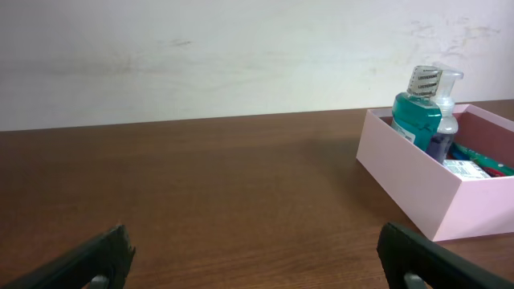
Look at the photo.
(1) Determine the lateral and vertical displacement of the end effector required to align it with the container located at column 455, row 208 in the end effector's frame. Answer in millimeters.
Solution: right by 214 mm, down by 112 mm
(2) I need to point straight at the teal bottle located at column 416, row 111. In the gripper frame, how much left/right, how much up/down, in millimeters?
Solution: right by 201 mm, down by 34 mm
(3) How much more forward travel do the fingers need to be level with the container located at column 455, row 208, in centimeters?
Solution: about 15.0 cm
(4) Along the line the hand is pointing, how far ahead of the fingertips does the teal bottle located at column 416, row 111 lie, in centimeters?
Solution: about 24.4 cm
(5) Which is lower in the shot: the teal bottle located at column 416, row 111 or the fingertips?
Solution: the fingertips
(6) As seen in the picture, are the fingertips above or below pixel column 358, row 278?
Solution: above
